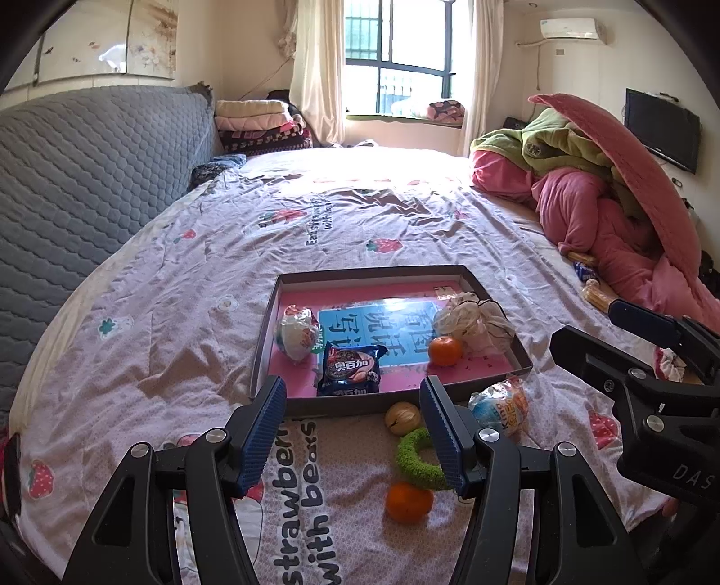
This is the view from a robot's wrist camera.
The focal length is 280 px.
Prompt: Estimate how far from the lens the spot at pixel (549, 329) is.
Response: 353 millimetres

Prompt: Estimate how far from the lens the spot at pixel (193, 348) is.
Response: 316 millimetres

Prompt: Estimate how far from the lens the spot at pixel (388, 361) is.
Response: 316 millimetres

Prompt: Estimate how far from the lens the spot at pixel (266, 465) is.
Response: 214 millimetres

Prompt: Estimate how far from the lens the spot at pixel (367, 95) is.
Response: 2656 millimetres

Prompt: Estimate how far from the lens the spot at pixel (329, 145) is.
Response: 2229 millimetres

